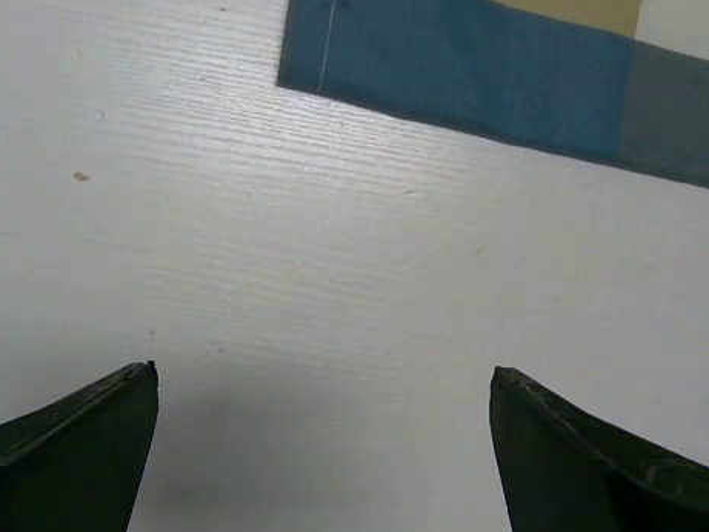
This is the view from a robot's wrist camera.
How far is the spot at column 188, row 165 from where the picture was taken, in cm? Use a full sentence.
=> The spot at column 188, row 165 lies at roughly 28.9cm from the camera.
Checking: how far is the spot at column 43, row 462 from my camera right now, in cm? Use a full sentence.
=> From the lens, the spot at column 43, row 462 is about 9.2cm away.
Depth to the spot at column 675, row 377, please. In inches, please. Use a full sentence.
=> In this image, the depth of the spot at column 675, row 377 is roughly 13.8in.
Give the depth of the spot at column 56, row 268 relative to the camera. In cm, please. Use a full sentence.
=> Along the camera's viewing axis, the spot at column 56, row 268 is 28.1cm out.
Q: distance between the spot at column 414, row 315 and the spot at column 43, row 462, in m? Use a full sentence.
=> Taking depth into account, the spot at column 414, row 315 and the spot at column 43, row 462 are 0.239m apart.
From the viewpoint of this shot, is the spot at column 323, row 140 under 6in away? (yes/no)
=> no
